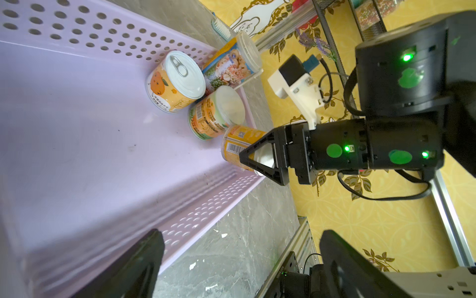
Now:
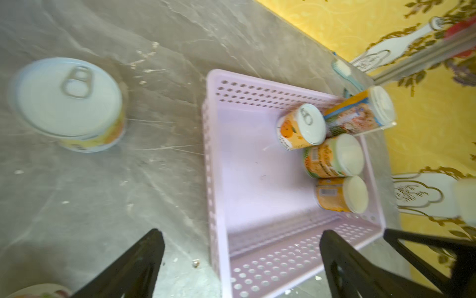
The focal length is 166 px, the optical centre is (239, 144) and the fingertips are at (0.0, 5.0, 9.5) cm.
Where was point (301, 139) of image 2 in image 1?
[176, 93]
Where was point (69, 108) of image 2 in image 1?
out of view
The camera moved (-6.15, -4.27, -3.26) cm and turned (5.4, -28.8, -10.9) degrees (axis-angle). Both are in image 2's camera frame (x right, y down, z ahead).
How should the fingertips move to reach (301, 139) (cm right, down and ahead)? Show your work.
Match in image 1: (176, 93)
Lens distortion: small, but non-square pixels can throw off triangulation
Depth ≈ 30.2 cm
Right of the camera ≈ 11.4 cm
Down from the camera ≈ -0.8 cm
From the fingertips = (right, down, depth) − fingertips = (11.4, -0.8, 30.2) − (0.0, 5.0, 9.5) = (11.4, -5.8, 20.7) cm
Would closing now pinch that exact spot? no
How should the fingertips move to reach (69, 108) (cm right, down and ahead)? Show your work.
Match in image 1: out of view, so can't triangulate
Depth ≈ 15.3 cm
Right of the camera ≈ -15.7 cm
Down from the camera ≈ -3.1 cm
From the fingertips = (right, down, depth) − fingertips = (-15.7, -3.1, 15.3) − (0.0, 5.0, 9.5) = (-15.7, -8.1, 5.8) cm
Would closing now pinch that exact spot? no
